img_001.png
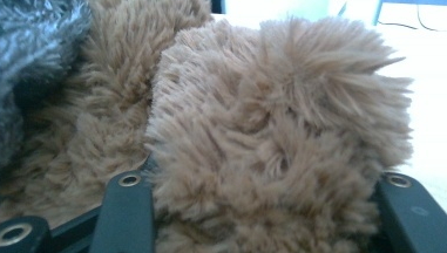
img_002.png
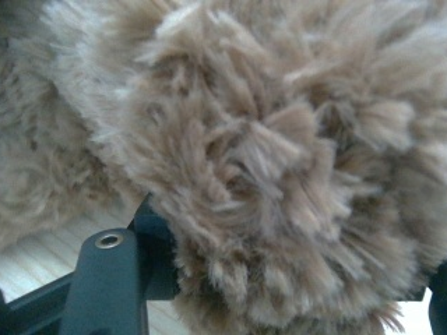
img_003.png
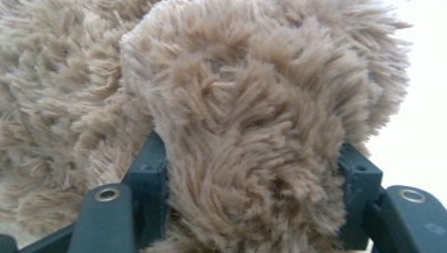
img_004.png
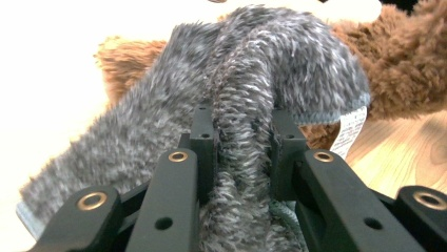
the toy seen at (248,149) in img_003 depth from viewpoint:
7.6 centimetres
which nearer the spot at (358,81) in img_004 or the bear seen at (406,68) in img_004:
the spot at (358,81) in img_004
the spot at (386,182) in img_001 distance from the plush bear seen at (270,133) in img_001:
3.7 centimetres
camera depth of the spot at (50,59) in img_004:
24.4 centimetres
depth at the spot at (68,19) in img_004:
29.4 centimetres
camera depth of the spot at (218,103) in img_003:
7.7 centimetres
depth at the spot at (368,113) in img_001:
7.2 centimetres
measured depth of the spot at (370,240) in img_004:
4.5 centimetres
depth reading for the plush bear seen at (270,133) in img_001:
7.7 centimetres
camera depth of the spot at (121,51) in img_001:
14.1 centimetres
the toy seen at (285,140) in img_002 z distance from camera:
5.9 centimetres
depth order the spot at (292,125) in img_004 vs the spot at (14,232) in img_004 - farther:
the spot at (14,232) in img_004
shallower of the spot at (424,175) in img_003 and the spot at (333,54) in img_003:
the spot at (333,54) in img_003
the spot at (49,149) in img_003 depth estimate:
12.4 centimetres
